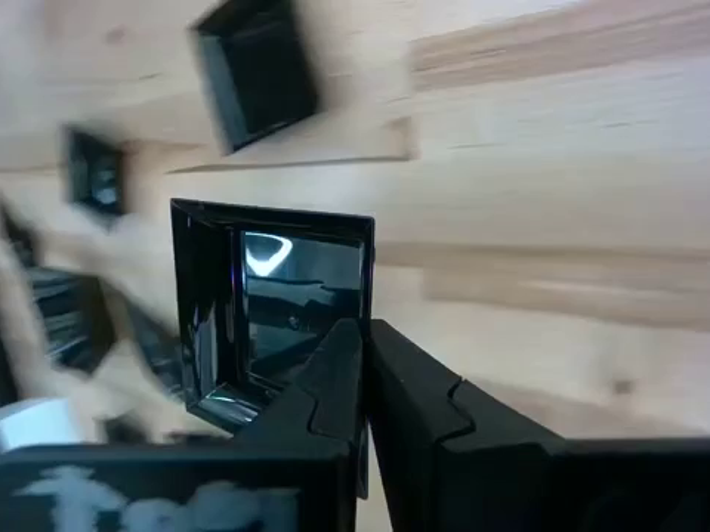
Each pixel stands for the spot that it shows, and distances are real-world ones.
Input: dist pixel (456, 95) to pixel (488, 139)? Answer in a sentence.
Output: Pixel (488, 139) lies at a distance from pixel (456, 95) of about 0.020 m.
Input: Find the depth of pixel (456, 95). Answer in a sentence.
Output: Pixel (456, 95) has a depth from the camera of 0.173 m.
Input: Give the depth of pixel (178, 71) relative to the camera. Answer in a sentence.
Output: The camera depth at pixel (178, 71) is 0.254 m.
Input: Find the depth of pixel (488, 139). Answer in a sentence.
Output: In this image, the depth of pixel (488, 139) is roughly 0.171 m.
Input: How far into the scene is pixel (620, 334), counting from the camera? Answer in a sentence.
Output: In this image, the depth of pixel (620, 334) is roughly 0.163 m.
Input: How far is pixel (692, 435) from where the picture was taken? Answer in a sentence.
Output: From the viewpoint of this photo, pixel (692, 435) is 0.158 m away.
